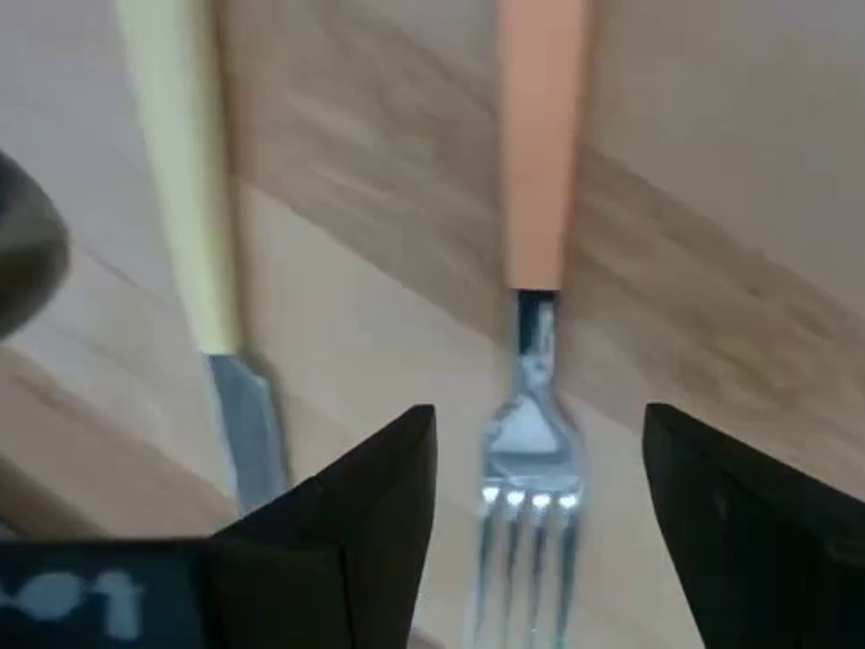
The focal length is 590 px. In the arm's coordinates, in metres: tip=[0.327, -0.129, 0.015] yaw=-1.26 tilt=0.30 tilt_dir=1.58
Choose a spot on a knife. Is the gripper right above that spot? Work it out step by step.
Knife: pixel (166, 26)
Where the gripper would land: (565, 392)
Gap right in the image ≈ -0.081 m
Gap up in the image ≈ 0.076 m
Image right, in the arm's axes = (cos(yaw), sin(yaw)) = (cos(-1.26), sin(-1.26)) = (0.306, -0.952)
Image up, in the arm's axes = (-sin(yaw), cos(yaw)) = (0.952, 0.306)
Move = gap right × image right + gap up × image up = -0.081 × (0.306, -0.952) + 0.076 × (0.952, 0.306) = (0.048, 0.100) m
Goal = tip + move = (0.327, -0.129) + (0.048, 0.100) = (0.375, -0.029) m
Length of the move = √(0.048² + 0.100²) = 0.111 m
Lined up (within 0.02 m)? 0.111 ≥ 0.02, so no
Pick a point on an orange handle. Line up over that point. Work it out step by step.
Orange handle: pixel (546, 91)
Where the gripper would land: (565, 392)
Gap right in the image ≈ -0.003 m
Gap up in the image ≈ 0.062 m
Image right, in the arm's axes = (cos(yaw), sin(yaw)) = (cos(-1.26), sin(-1.26)) = (0.306, -0.952)
Image up, in the arm's axes = (-sin(yaw), cos(yaw)) = (0.952, 0.306)
Move = gap right × image right + gap up × image up = -0.003 × (0.306, -0.952) + 0.062 × (0.952, 0.306) = (0.058, 0.022) m
Goal = tip + move = (0.327, -0.129) + (0.058, 0.022) = (0.385, -0.107) m
Length of the move = √(0.058² + 0.022²) = 0.062 m
Lined up already (within 0.02 m)? 0.062 ≥ 0.02, so no
